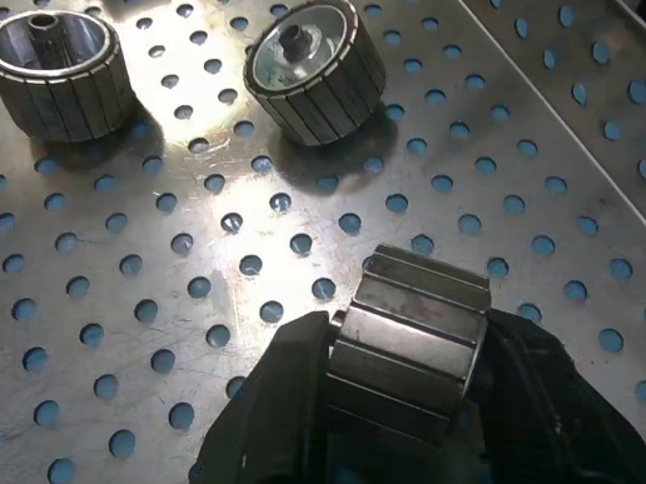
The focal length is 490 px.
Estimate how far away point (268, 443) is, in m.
0.069
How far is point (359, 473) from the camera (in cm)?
10.2
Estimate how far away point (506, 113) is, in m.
0.145
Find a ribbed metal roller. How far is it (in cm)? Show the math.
Position in the image: (314, 71)
Opposite edges: (279, 20), (361, 123)
Size in pixels = √((361 − 279)² + (123 − 20)²) = 132 px
Physical size ≈ 3.6 cm
Depth = focal length × physical size ÷ size in pixels = 490 × 3.6 ÷ 132 = 13.4 cm
